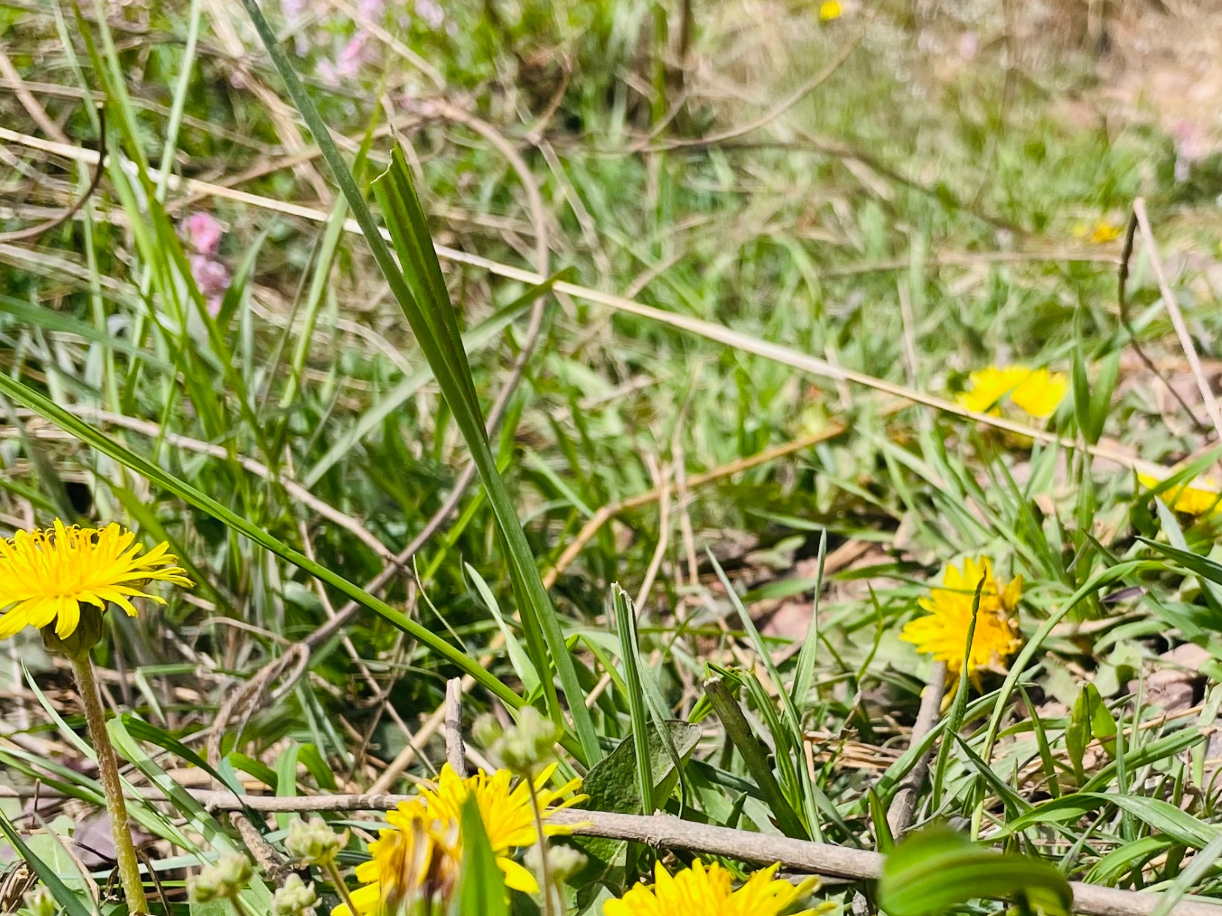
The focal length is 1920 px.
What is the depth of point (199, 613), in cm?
41.6
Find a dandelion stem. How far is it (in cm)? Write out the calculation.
Location: (108, 772)
Endpoints: (77, 639), (140, 912)
Apparent size = sqrt((140 - 77)^2 + (912 - 639)^2) = 280 px
Actual size: about 4.2 cm
Depth = focal length * actual size / apparent size = 1920 * 4.2 / 280 = 28.8 cm
